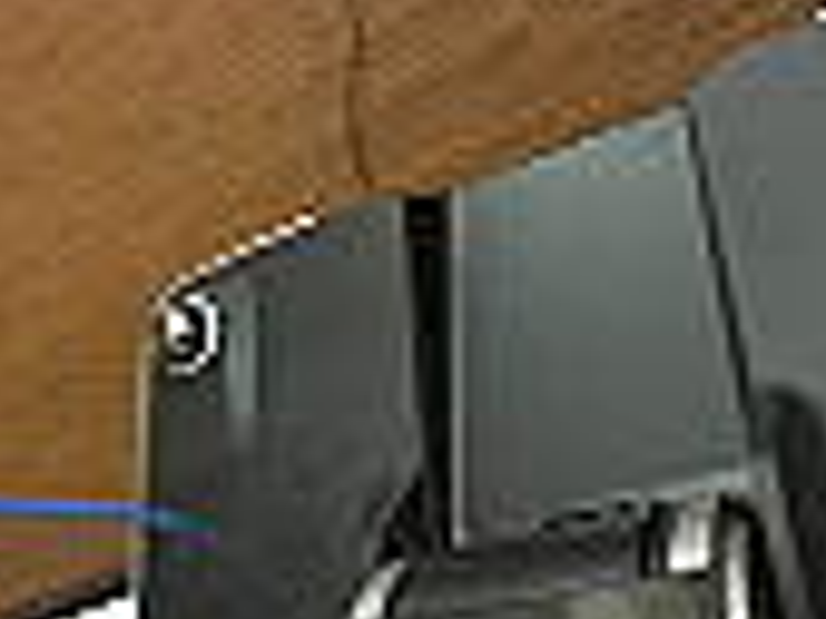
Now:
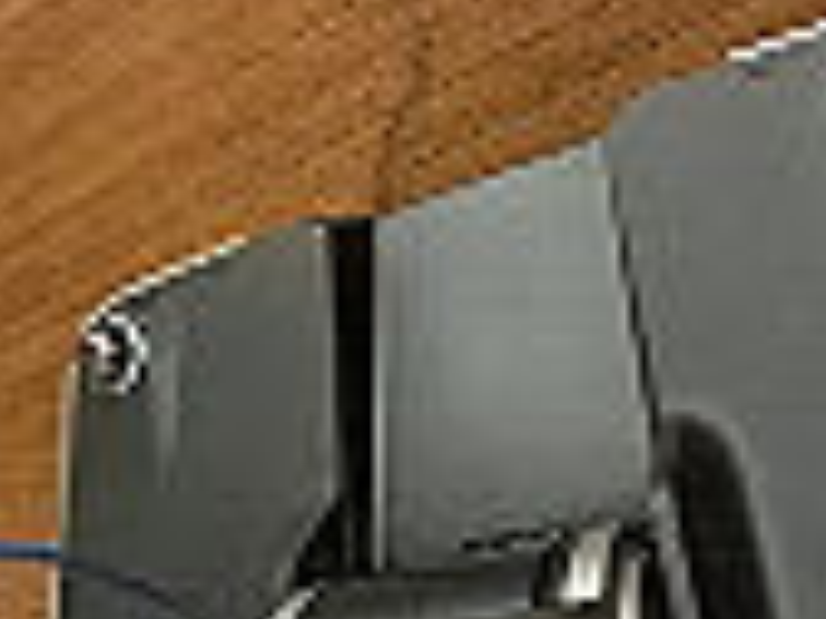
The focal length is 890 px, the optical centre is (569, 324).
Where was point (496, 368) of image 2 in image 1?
[578, 341]
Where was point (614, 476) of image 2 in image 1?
[705, 448]
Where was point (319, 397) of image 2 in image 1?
[398, 373]
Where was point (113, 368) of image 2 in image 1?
[185, 348]
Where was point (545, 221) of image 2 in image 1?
[626, 190]
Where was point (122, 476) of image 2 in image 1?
[202, 455]
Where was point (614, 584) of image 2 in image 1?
[721, 554]
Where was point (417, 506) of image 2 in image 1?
[500, 480]
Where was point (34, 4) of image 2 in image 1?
out of view
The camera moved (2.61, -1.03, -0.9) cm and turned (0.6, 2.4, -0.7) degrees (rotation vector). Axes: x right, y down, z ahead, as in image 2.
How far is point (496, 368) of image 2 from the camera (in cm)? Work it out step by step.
In image 1: (578, 341)
Lens distortion: small
Corrected for the turn = (578, 341) rotated by (-0.6, -2.4, 0.7) degrees = (540, 350)
Disparity in x = 540 - 496 = 44 px
Pixels from centre = 540 - 569 = -29 px
Depth = (focal length * move right - pixels from centre * move ahead) / disparity = (890 * 2.61 - (-29) * (-0.9)) / 44 = (2322.9 - 26.1) / 44 = 2296.8 / 44 = 52.2 cm
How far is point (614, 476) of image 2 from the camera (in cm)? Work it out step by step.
In image 1: (705, 448)
Lens distortion: small
Corrected for the turn = (705, 448) rotated by (-0.6, -2.4, 0.7) degrees = (666, 458)
Disparity in x = 666 - 614 = 52 px
Pixels from centre = 666 - 569 = 97 px
Depth = (focal length * move right - pixels from centre * move ahead) / disparity = (890 * 2.61 - 97 * (-0.9)) / 52 = (2322.9 - (-87.3)) / 52 = 2410.2 / 52 = 46.3 cm
